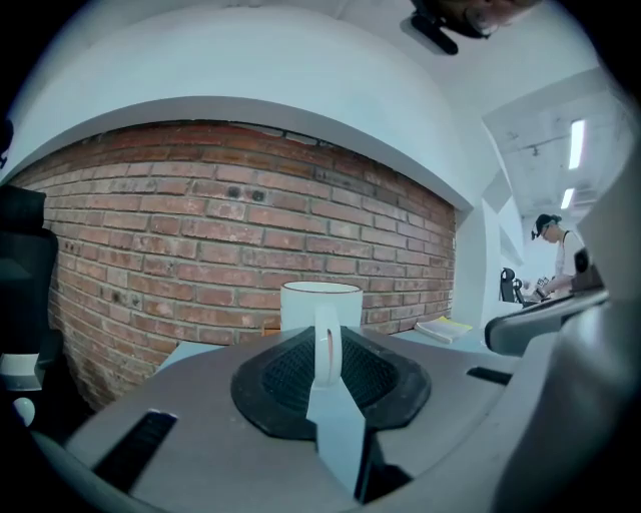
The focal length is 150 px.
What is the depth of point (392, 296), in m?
0.548
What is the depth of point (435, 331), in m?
0.511
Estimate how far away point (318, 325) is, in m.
0.100
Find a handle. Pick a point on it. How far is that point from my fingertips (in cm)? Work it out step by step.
Where the fingertips would meet: at (333, 324), depth ~ 11.0 cm
Handle: at (328, 352), depth ~ 9.3 cm
Ahead = object depth - fingertip depth = 9.3 - 11.0 = -1.7 cm
Right of the fingertips ~ -0.4 cm
Down from the fingertips ~ 1.3 cm
Total distance = sqrt(ahead**2 + right**2 + down**2) = sqrt((-1.7)**2 + (-0.4)**2 + 1.3**2) = 2.2 cm
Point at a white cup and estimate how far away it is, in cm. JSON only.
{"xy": [322, 305], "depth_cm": 11.2}
